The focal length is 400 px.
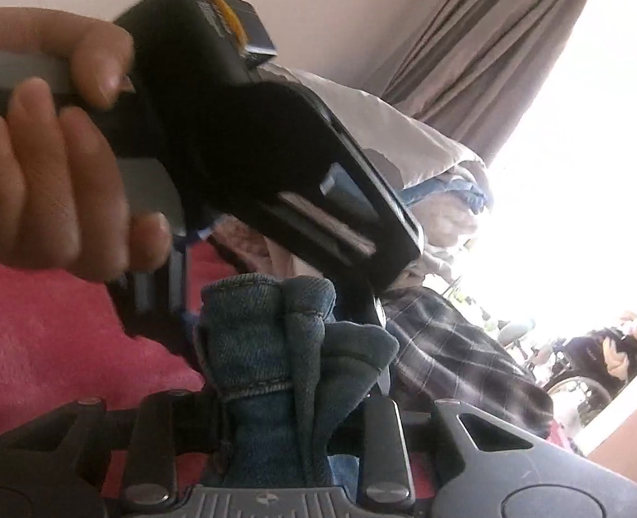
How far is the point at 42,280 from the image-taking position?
0.230 m

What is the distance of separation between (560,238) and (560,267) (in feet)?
0.581

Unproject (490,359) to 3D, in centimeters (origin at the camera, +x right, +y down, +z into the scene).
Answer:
(20.3, 11.4, 43.9)

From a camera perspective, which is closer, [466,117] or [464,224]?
[464,224]

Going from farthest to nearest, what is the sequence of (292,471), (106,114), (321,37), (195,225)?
1. (321,37)
2. (195,225)
3. (106,114)
4. (292,471)

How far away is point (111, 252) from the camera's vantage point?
125mm

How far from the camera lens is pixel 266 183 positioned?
0.159 m

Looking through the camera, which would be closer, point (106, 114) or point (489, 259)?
point (106, 114)

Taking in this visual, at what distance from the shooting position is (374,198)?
0.153 meters

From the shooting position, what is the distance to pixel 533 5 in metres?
1.346

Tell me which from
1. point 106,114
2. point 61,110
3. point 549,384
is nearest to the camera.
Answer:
point 61,110

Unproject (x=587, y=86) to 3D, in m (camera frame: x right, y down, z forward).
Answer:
(1.765, -1.112, 2.049)

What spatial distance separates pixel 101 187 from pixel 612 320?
243.9 centimetres

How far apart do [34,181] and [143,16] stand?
0.300ft

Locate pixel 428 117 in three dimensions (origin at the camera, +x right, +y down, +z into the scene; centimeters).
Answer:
(47.9, -59.9, 163.9)

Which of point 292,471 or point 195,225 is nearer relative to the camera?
point 292,471

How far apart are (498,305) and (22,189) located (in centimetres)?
272.9

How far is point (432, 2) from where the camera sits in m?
1.610

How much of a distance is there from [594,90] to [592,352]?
1.604 metres

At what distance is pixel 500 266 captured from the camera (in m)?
2.459

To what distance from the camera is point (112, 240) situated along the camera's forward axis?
0.403 feet

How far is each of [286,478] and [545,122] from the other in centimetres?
277.8

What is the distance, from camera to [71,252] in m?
0.113
